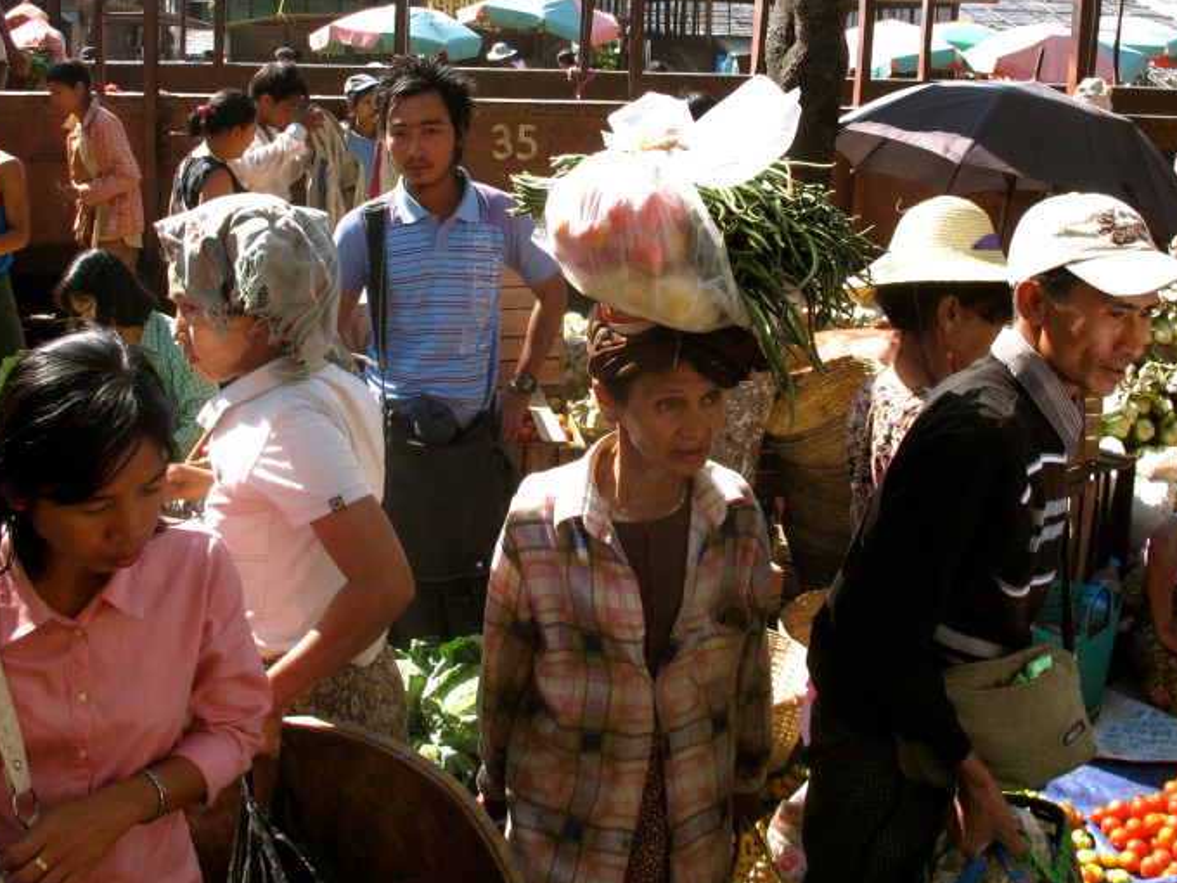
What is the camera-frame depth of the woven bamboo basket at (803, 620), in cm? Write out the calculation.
Edge pixels: (825, 588), (803, 646)
Real size parallel to the image plane ≈ 19.4 cm
Size in the image = sqrt((825 - 803)^2 + (646 - 588)^2) = 62 px
Focal length ≈ 1330 px
Depth = focal length * real size / size in the image = 1330 * 19.4 / 62 = 416.2 cm
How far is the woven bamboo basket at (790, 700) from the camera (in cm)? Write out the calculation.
Edge pixels: (783, 631), (783, 768)
Real size parallel to the image plane ≈ 37.4 cm
Size in the image = 768 - 631 = 137 px
Depth = focal length * real size / size in the image = 1330 * 37.4 / 137 = 363.1 cm
